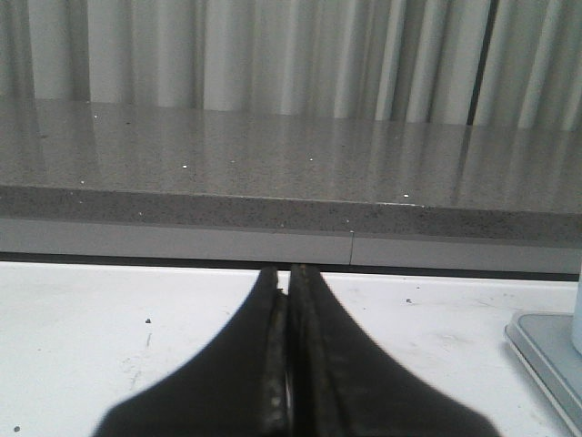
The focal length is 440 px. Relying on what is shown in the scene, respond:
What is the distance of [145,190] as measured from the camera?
0.520 m

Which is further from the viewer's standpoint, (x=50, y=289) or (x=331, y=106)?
(x=331, y=106)

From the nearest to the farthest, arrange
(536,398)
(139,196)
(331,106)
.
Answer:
1. (536,398)
2. (139,196)
3. (331,106)

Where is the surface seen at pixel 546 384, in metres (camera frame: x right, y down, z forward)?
(0.204, 0.149, 0.359)

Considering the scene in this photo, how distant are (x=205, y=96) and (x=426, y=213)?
702mm

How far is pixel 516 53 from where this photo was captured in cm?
108.7

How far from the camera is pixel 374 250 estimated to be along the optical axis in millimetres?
560

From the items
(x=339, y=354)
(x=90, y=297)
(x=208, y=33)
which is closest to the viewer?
(x=339, y=354)

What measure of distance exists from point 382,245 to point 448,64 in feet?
2.217

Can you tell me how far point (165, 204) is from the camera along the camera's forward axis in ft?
1.711

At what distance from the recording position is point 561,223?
0.541 metres

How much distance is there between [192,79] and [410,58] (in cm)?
51.7

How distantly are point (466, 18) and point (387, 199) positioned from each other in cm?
68.8

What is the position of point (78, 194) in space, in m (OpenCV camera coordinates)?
(-0.244, -0.004, 0.514)

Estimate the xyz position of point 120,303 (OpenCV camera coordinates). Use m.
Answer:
(-0.179, 0.110, 0.468)

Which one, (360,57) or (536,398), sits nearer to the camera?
(536,398)

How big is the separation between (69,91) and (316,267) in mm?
817

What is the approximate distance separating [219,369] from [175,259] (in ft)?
1.672

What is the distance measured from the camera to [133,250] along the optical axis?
54.7 centimetres

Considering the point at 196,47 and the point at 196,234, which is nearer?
the point at 196,234

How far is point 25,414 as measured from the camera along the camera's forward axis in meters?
0.326

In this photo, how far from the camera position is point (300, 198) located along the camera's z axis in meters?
0.530

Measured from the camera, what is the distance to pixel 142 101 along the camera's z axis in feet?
3.541
